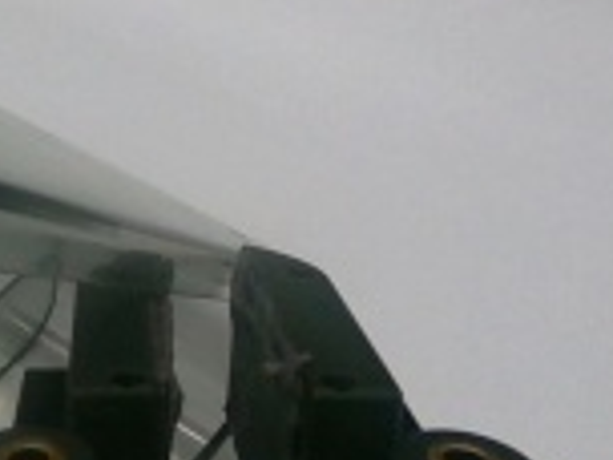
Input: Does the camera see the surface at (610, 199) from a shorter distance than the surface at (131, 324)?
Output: no
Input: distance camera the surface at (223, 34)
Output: 298 mm
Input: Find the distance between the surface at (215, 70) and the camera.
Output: 283 mm
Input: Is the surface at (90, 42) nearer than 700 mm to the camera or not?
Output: yes
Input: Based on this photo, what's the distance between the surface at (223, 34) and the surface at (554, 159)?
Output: 109 mm
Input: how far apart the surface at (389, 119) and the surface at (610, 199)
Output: 64 mm
